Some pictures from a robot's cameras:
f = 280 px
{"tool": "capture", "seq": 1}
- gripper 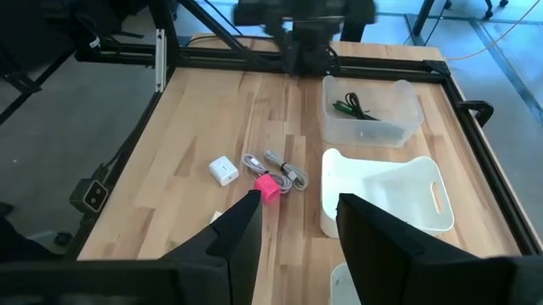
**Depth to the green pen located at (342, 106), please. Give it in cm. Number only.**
64.2

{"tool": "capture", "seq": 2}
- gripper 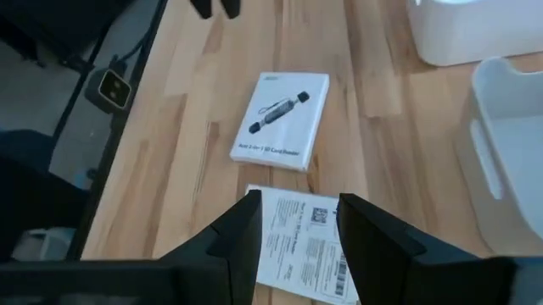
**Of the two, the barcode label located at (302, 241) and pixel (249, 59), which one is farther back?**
pixel (249, 59)

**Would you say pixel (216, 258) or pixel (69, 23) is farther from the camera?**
pixel (69, 23)

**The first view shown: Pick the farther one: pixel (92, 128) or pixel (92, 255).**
pixel (92, 128)

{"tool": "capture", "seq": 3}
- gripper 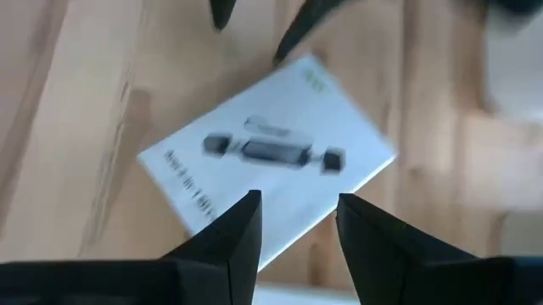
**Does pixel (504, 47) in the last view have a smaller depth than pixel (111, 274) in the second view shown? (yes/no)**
No.

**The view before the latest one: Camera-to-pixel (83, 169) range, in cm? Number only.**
157.6

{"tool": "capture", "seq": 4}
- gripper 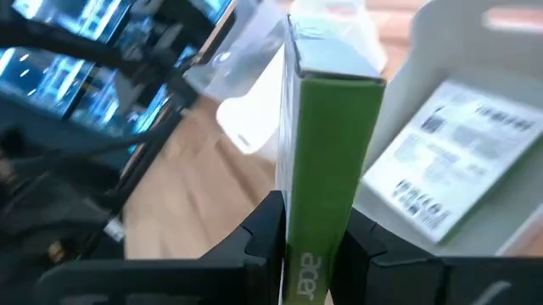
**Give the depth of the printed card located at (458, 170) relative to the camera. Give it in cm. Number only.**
20.7

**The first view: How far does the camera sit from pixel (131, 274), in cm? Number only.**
3.5

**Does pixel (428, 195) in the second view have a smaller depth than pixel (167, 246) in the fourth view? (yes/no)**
Yes.

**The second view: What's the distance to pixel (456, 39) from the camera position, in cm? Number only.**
25.3

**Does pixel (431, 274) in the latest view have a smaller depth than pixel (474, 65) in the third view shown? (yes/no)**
Yes.

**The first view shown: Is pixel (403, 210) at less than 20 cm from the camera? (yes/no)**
No.

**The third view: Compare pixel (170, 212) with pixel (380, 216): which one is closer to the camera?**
pixel (380, 216)

